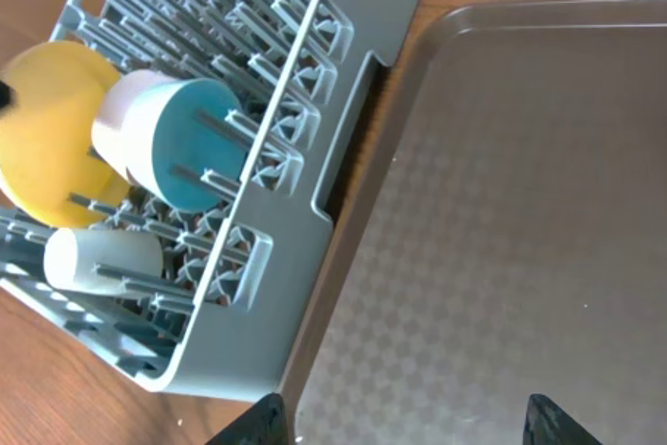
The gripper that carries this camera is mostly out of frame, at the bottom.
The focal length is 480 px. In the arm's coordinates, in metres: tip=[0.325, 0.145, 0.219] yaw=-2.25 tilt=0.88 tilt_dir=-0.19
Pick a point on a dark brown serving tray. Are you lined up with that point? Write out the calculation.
Dark brown serving tray: pixel (611, 154)
Going straight down, the gripper lands at: (590, 425)
Offset right in the picture ≈ 0.032 m
Offset up in the picture ≈ 0.170 m
Picture right, in the arm's axes = (cos(yaw), sin(yaw)) = (cos(-2.25), sin(-2.25)) = (-0.628, -0.778)
Picture up, in the arm's axes = (-sin(yaw), cos(yaw)) = (0.778, -0.628)
Move = offset right × picture right + offset up × picture up = 0.032 × (-0.628, -0.778) + 0.170 × (0.778, -0.628) = (0.112, -0.132) m
Goal = tip + move = (0.325, 0.145) + (0.112, -0.132) = (0.437, 0.013) m
Distance to move = √(0.112² + (-0.132)²) = 0.173 m
Lined up (within 0.02 m)? 0.173 ≥ 0.02, so no
